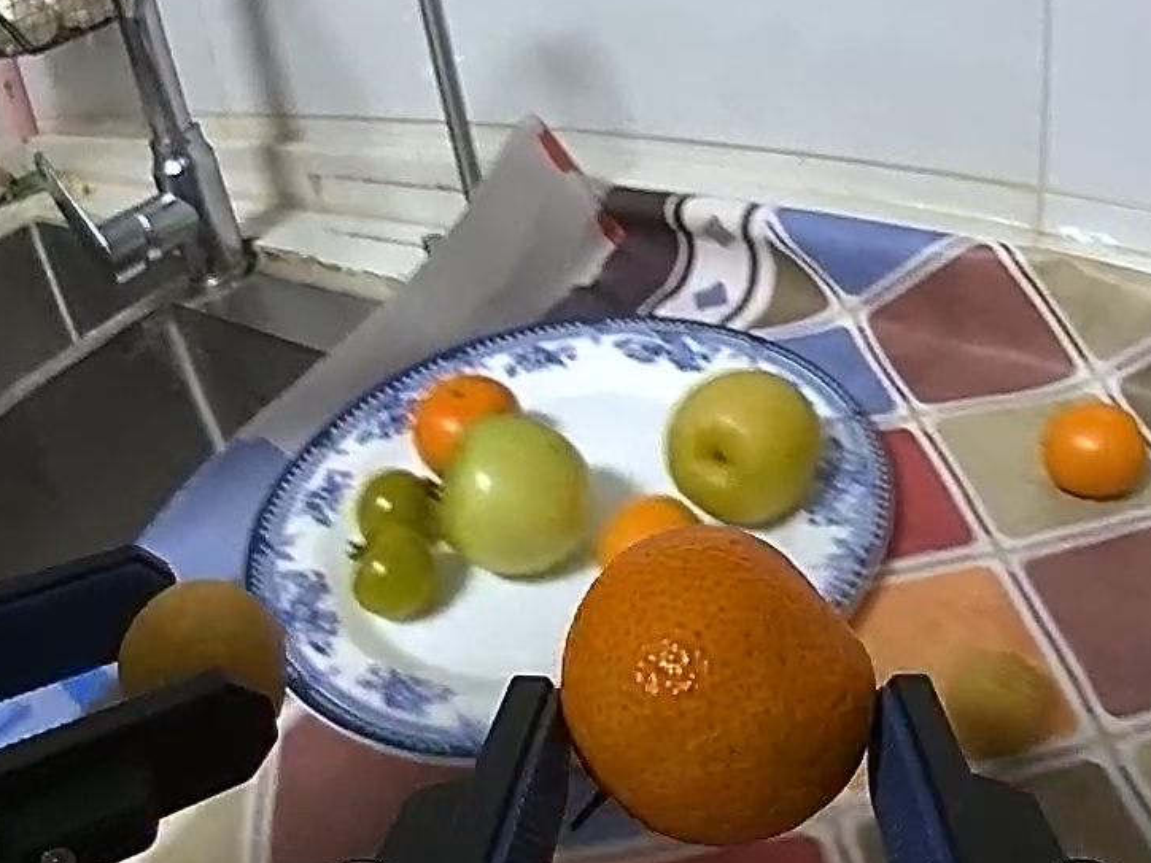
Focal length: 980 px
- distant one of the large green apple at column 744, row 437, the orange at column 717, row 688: large green apple
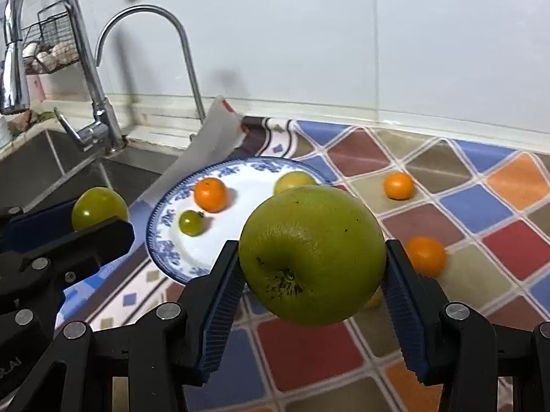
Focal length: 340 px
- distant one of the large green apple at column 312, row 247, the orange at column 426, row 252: orange
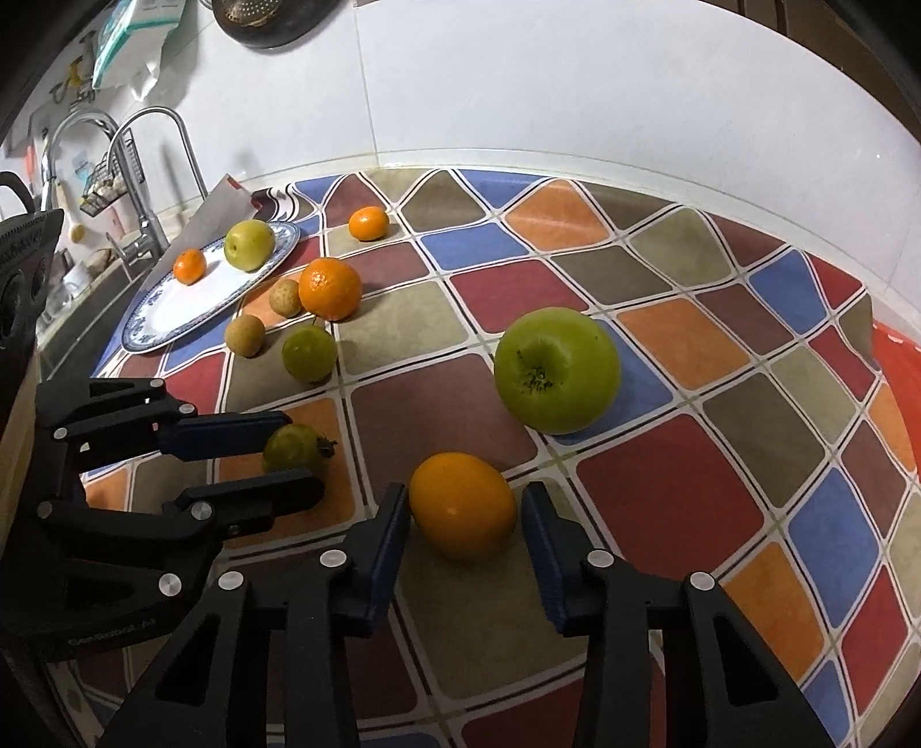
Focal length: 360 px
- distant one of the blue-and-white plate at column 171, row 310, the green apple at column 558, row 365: blue-and-white plate
